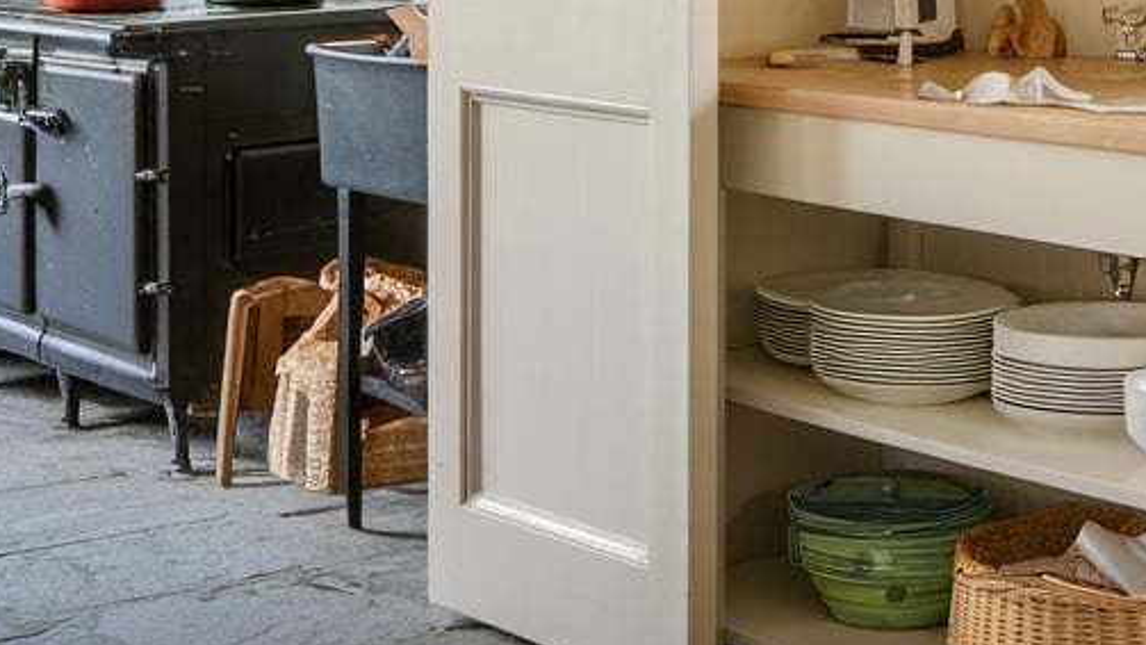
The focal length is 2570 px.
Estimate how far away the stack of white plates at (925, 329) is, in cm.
368.8
